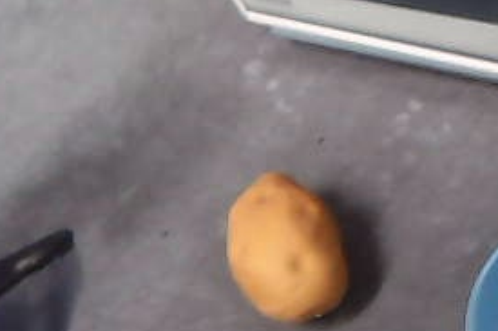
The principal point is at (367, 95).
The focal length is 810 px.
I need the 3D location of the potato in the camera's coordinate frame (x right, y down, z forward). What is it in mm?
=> [-42, 80, 434]
